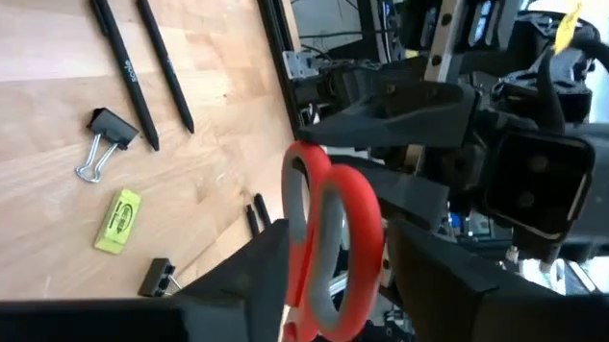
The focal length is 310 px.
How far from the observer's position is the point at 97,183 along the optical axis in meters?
0.23

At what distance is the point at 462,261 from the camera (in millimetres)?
70

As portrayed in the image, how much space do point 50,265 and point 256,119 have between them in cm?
32.3

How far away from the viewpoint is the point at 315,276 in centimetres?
11.7

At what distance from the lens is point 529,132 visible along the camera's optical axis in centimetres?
16.2

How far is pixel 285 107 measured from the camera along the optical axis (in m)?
0.58

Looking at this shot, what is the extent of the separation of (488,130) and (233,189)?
29.9 cm

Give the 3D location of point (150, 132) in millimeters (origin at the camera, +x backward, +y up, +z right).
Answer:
(-281, 35, -139)

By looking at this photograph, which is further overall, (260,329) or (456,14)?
(456,14)

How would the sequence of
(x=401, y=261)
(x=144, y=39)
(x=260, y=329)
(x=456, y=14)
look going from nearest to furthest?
1. (x=260, y=329)
2. (x=401, y=261)
3. (x=456, y=14)
4. (x=144, y=39)

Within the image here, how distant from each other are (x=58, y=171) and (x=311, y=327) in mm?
201

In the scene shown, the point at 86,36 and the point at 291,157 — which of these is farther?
the point at 86,36

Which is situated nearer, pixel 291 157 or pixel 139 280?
pixel 291 157

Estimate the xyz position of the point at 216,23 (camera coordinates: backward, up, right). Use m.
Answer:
(-0.415, 0.197, -0.117)

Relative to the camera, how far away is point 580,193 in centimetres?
13.7

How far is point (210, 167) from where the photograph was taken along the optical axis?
0.36 metres

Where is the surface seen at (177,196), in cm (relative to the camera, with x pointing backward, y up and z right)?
(-30.7, -2.5, -12.5)

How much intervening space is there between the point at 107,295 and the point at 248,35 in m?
0.41

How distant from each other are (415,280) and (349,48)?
3.607ft

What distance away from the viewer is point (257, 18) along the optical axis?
0.53m

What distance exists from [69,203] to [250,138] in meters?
0.26

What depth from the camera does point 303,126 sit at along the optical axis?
0.60m

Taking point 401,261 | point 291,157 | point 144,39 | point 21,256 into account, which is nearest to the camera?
point 401,261
